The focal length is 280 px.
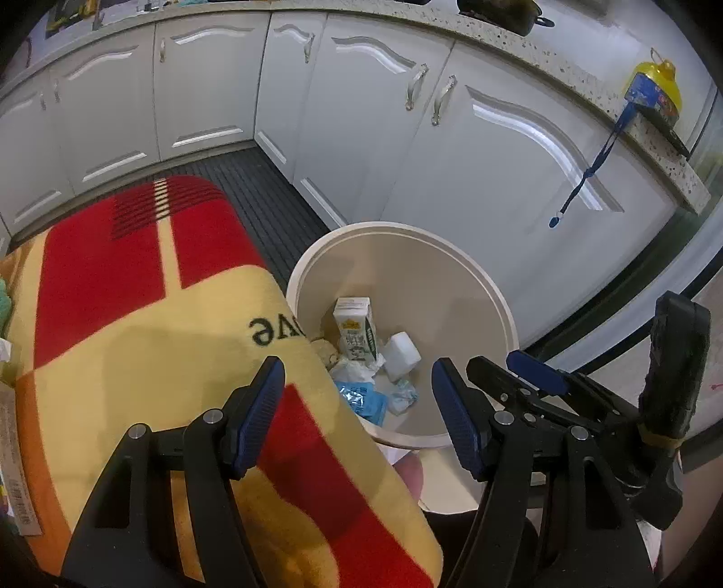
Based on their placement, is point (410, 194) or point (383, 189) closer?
point (410, 194)

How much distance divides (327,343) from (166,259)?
13.06 inches

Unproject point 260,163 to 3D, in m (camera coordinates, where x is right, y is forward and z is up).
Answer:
(-0.438, 1.100, 0.596)

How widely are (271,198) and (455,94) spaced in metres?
0.789

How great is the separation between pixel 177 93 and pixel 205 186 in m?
1.036

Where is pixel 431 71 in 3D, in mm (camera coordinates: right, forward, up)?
(137, 380, 418)

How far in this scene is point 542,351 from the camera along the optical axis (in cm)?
46.7

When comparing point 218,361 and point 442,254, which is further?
point 442,254

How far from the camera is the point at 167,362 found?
0.406 feet

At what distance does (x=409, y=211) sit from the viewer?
0.586 meters

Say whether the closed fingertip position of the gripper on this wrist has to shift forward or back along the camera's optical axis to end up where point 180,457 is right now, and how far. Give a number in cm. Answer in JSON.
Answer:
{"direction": "back", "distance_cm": 7.0}

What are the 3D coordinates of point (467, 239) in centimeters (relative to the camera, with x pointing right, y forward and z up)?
(20.7, 49.4, 10.6)

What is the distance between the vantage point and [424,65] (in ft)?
1.247

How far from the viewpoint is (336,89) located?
58.9cm

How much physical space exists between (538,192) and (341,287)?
1.110 ft

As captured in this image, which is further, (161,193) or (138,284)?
(161,193)

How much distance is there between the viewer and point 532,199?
1.170 ft

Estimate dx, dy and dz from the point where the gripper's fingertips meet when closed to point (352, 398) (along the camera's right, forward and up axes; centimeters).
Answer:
(-0.9, 29.3, -12.9)

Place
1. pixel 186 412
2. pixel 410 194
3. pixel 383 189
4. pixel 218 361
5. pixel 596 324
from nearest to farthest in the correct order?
1. pixel 186 412
2. pixel 218 361
3. pixel 596 324
4. pixel 410 194
5. pixel 383 189

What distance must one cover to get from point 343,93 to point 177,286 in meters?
0.674

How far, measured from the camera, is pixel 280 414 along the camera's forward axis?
12.9 cm

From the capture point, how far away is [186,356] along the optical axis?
13.0 cm

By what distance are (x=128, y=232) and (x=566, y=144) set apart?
522mm

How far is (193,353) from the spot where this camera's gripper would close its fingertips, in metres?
0.090

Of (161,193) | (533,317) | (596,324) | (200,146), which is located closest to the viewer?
(161,193)

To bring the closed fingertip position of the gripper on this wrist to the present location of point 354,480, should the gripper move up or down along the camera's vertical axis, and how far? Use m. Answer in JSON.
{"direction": "down", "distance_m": 0.058}

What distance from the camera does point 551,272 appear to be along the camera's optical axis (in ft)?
1.225
